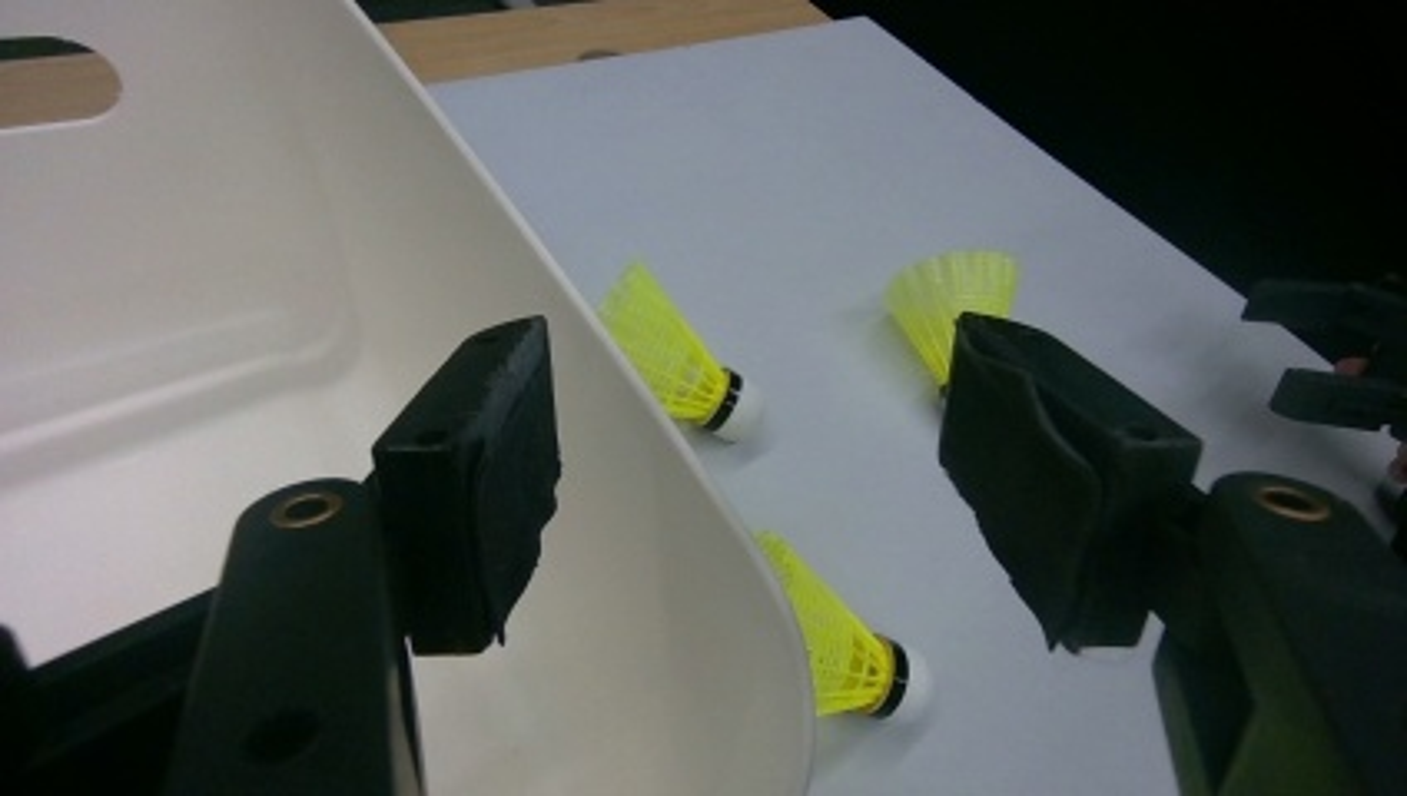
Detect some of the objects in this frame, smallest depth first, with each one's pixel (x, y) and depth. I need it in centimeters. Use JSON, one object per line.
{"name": "yellow shuttlecock", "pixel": [854, 668], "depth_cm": 22.8}
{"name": "white plastic bin", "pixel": [220, 283], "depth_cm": 25.9}
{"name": "yellow shuttlecock", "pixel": [645, 323], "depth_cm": 26.4}
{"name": "yellow shuttlecock", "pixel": [927, 300], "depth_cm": 33.9}

